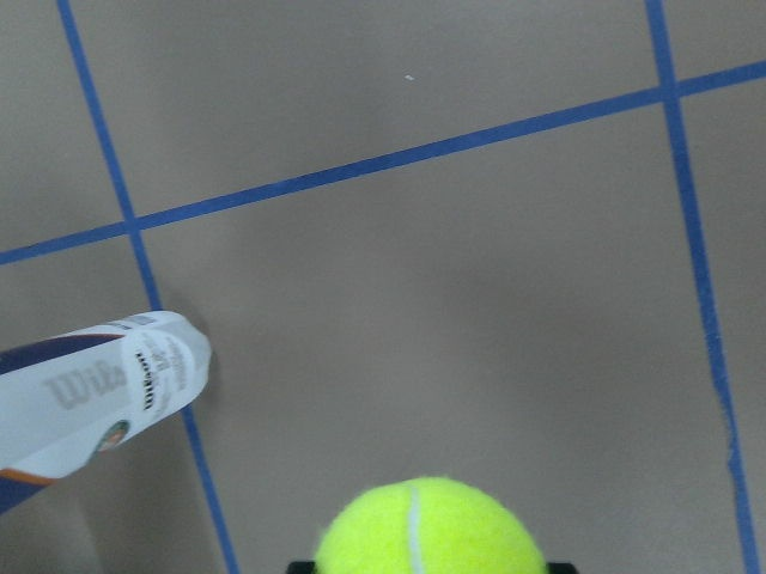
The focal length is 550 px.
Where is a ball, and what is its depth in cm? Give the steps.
Pixel: (429, 525)
Endpoints: (330, 525), (522, 525)
Span in the image = 522 − 330 = 192 px
True span ≈ 5.0 cm
Depth = focal length × true span ÷ span in the image = 550 × 5.0 ÷ 192 = 14.3 cm
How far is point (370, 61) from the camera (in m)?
0.372
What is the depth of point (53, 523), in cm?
46.4
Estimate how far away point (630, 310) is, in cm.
37.3
